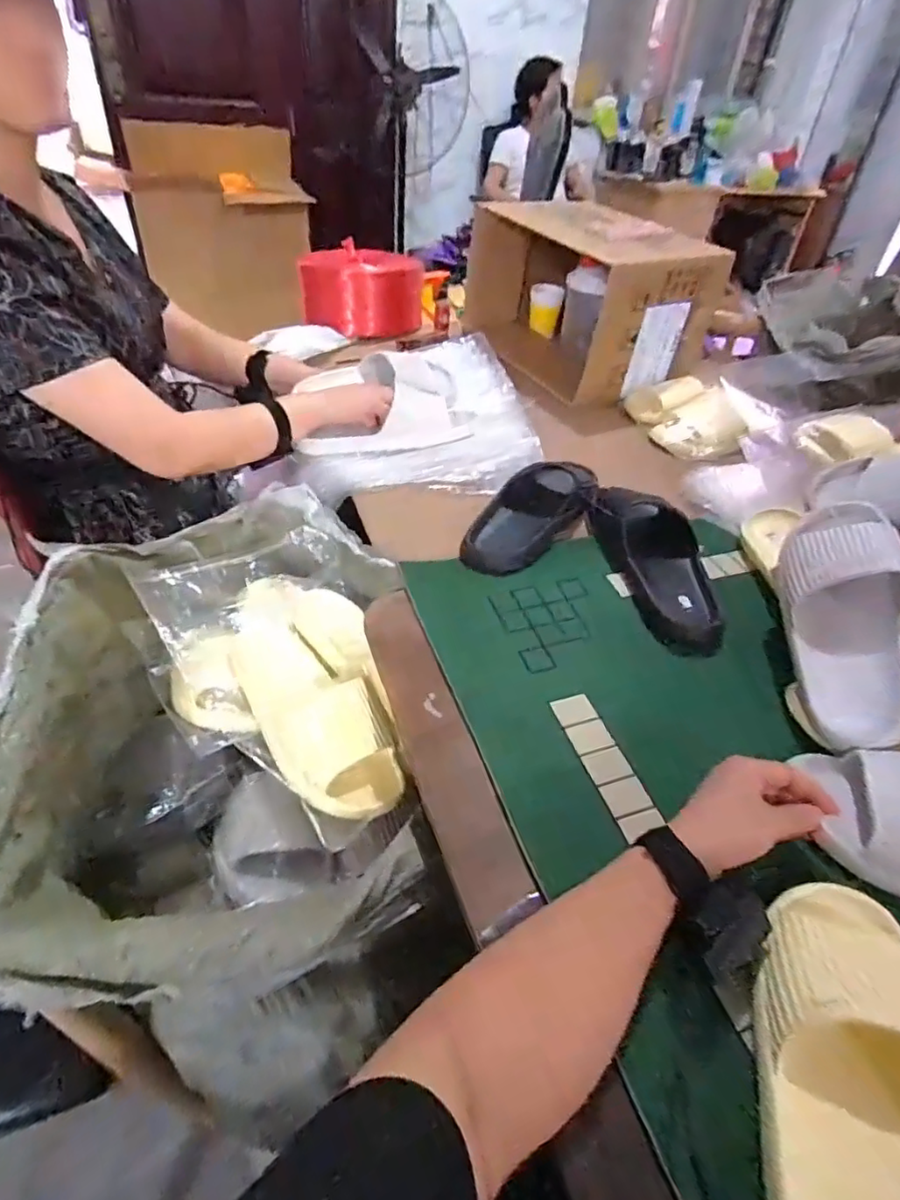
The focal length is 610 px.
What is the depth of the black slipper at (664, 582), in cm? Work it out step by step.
Opposite edges: (618, 487), (708, 657)
True span across the view ≈ 23.0 cm
Span in pixels = √((708 - 618)² + (657 - 487)²) = 192 px
Depth = focal length × true span / span in pixels = 610 × 23.0 / 192 = 73.1 cm
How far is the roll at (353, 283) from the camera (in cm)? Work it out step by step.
Opposite edges: (299, 284), (423, 284)
True span across the view ≈ 26.7 cm
Span in pixels = 423 - 299 = 124 px
Depth = focal length × true span / span in pixels = 610 × 26.7 / 124 = 131.3 cm
